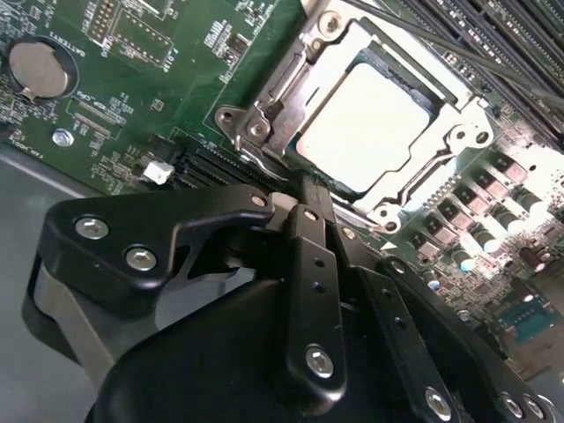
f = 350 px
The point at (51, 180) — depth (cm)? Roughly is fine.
15 cm
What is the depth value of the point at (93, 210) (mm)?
76 mm
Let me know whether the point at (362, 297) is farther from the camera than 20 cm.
no
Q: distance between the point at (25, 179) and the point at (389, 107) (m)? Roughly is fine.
0.15 m
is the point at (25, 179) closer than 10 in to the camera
yes
